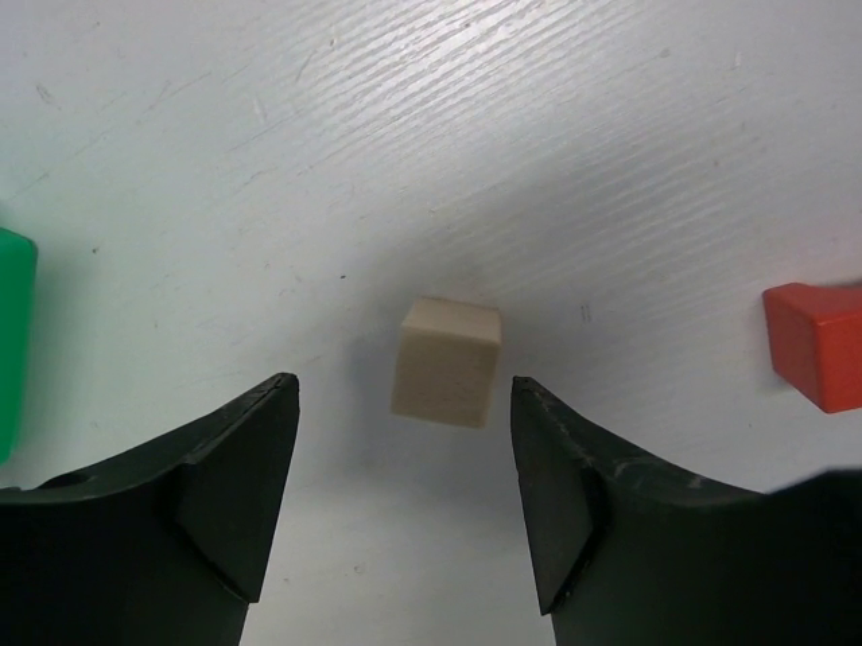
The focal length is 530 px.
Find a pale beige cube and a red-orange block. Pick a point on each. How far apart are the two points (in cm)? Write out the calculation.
Pale beige cube: at (450, 339), depth ≈ 14.8 cm
Red-orange block: at (812, 322), depth ≈ 13.9 cm
Gap across the image ≈ 9.6 cm
Depth gap = 14.8 − 13.9 = 0.9 cm
Total distance = √(gap across the image² + depth gap²) = √(9.6² + 0.9²) = 9.6 cm
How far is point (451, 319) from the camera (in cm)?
16.0
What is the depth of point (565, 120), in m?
0.155
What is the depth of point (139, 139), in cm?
17.3
